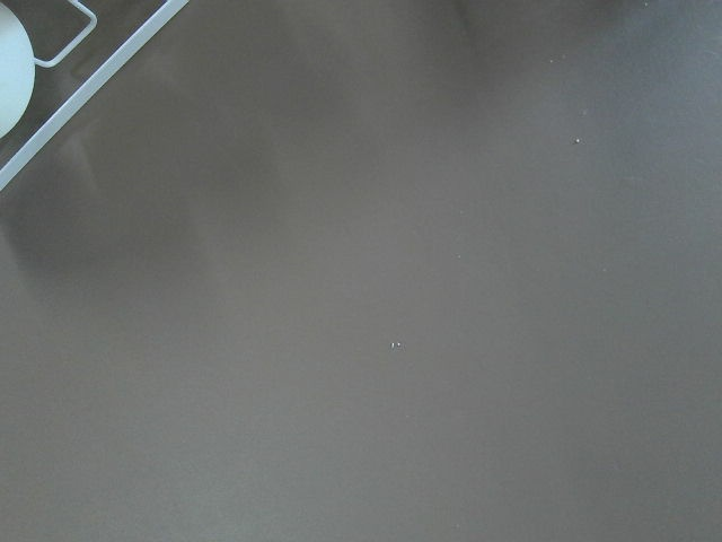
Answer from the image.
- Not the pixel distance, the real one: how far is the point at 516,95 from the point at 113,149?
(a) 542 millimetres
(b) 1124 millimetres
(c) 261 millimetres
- c
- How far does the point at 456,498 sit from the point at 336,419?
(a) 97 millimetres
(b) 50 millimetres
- a
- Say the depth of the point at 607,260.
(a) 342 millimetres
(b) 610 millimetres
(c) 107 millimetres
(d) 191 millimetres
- a
